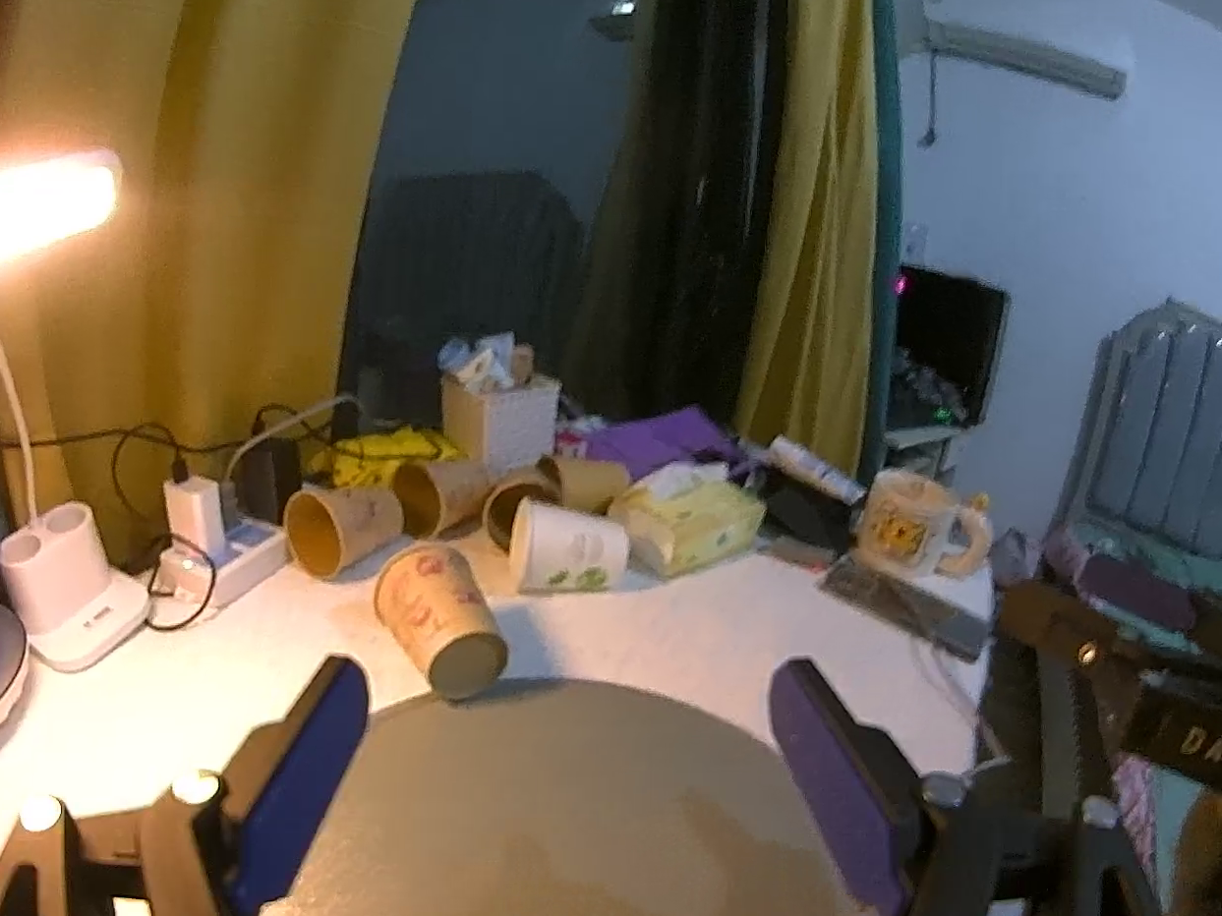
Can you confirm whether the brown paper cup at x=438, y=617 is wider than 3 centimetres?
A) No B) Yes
B)

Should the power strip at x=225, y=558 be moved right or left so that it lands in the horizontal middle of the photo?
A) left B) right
B)

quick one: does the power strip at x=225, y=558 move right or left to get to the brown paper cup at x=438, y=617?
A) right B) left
A)

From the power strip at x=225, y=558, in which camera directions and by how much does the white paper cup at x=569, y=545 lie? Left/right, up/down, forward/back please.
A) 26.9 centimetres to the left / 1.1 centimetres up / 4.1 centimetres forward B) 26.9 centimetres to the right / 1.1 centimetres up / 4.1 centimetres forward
B)

